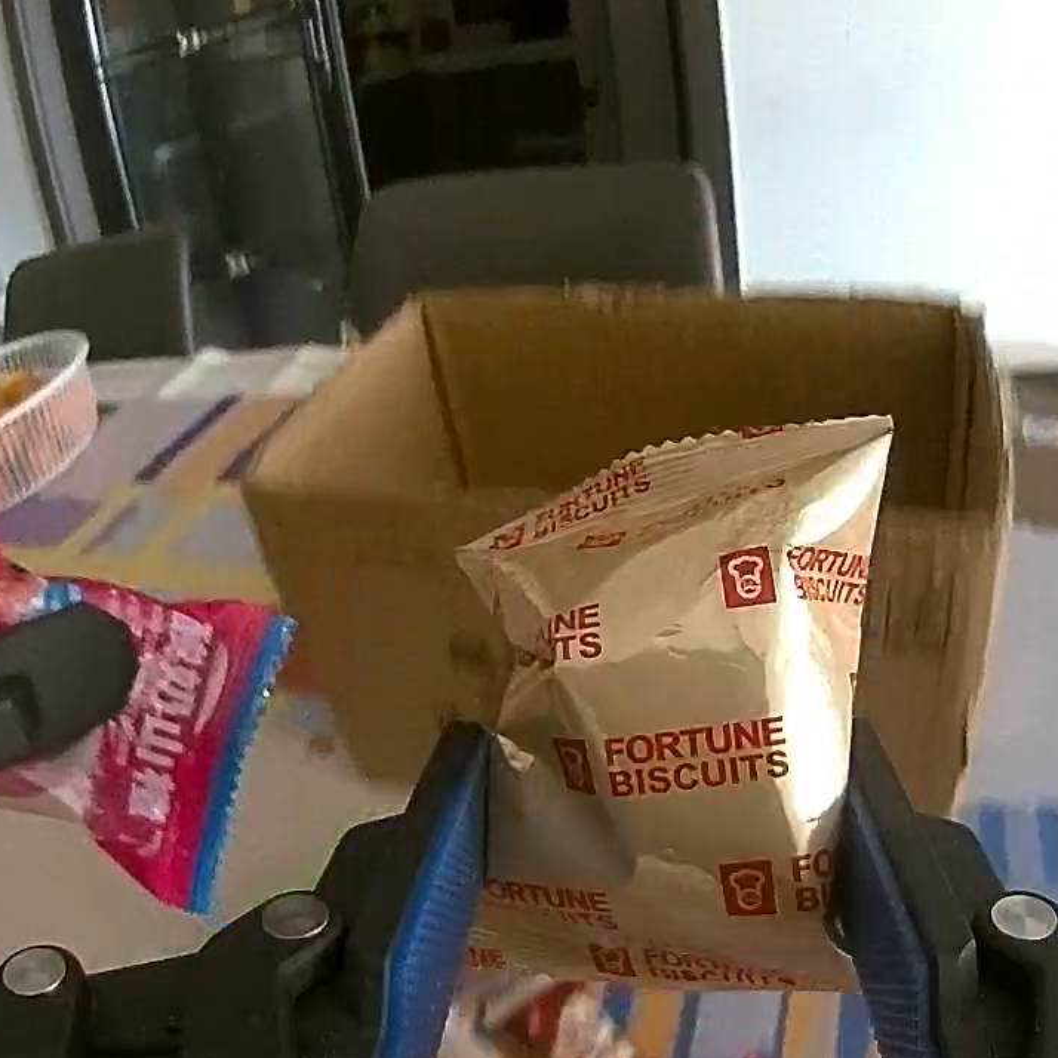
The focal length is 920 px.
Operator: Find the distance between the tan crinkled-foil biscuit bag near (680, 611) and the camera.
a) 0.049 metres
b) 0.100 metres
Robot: b) 0.100 metres
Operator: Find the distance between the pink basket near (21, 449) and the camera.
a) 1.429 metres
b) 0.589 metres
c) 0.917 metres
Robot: b) 0.589 metres
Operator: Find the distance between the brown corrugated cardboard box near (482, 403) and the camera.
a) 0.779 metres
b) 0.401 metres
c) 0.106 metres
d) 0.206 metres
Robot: b) 0.401 metres
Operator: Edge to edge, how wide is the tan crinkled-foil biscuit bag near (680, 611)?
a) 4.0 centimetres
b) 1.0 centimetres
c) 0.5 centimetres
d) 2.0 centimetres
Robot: a) 4.0 centimetres
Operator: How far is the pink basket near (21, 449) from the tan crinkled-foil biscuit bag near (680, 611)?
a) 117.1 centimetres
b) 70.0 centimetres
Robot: b) 70.0 centimetres
